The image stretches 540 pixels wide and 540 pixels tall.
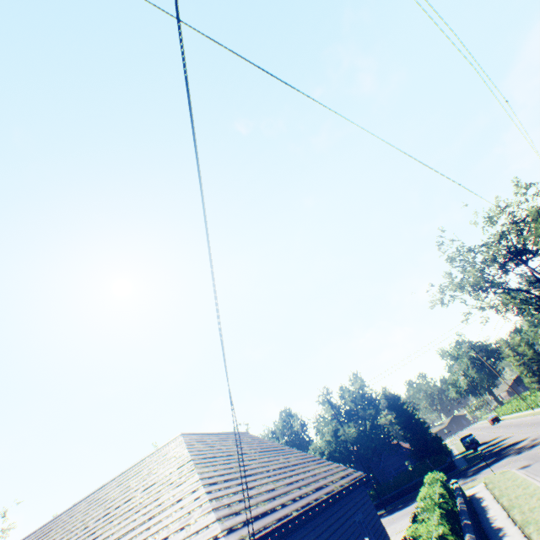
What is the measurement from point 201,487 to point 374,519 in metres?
8.46

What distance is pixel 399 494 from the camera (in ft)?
100

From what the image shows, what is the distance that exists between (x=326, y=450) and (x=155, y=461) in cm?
2980

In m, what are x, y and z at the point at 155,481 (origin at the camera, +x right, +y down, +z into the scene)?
(-3.89, 7.19, 9.18)

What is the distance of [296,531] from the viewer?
6.58 m

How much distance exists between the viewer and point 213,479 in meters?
7.52

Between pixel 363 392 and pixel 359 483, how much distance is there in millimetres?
32668

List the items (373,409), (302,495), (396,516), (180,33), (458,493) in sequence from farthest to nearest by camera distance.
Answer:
(373,409) → (396,516) → (458,493) → (302,495) → (180,33)

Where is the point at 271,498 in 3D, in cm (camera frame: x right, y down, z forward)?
(3, 606, 717)

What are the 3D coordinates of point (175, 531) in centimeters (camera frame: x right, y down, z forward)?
(-209, 579, 598)

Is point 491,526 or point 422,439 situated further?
point 422,439

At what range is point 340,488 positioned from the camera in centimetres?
944

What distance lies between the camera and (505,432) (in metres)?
36.9

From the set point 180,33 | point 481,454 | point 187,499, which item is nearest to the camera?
point 180,33

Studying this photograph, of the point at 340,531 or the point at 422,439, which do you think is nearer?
the point at 340,531

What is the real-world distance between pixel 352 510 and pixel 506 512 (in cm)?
756

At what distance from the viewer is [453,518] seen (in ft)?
36.9

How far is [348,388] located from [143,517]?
3620 centimetres

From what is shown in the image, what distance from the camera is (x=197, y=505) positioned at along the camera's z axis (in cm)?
629

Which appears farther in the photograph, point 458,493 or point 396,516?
point 396,516

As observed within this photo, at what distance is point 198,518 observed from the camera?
585 cm

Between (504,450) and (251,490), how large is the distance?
31.0 metres

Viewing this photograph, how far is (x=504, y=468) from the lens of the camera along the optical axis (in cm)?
1905
